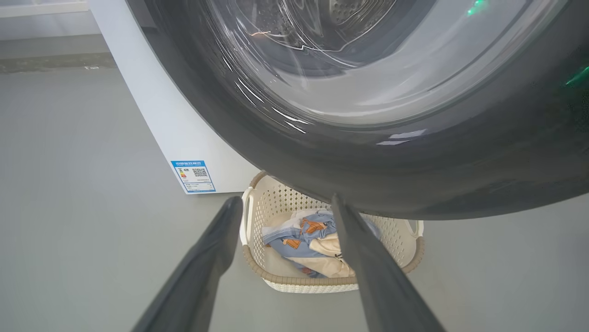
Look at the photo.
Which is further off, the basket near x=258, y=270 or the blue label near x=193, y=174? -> blue label
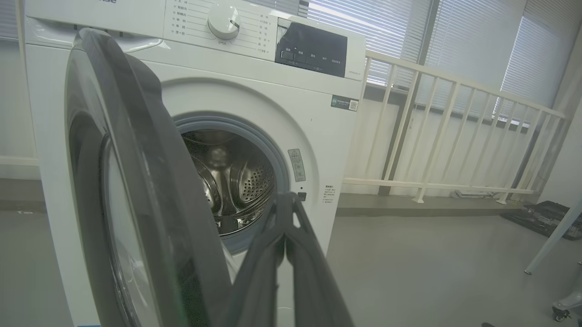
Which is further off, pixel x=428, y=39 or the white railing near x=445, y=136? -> white railing near x=445, y=136
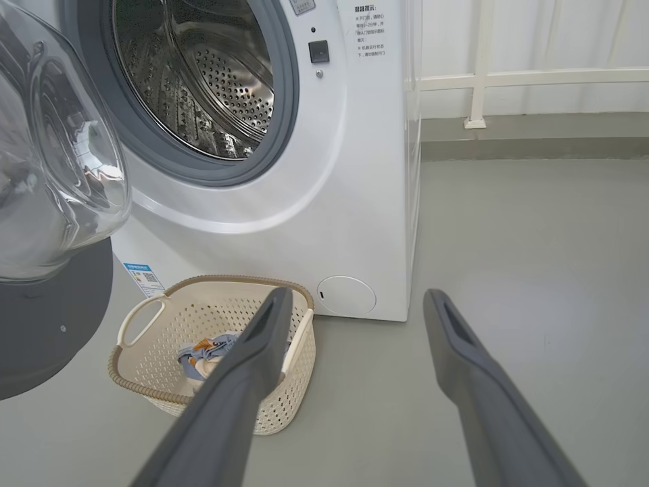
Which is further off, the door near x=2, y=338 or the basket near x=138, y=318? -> basket
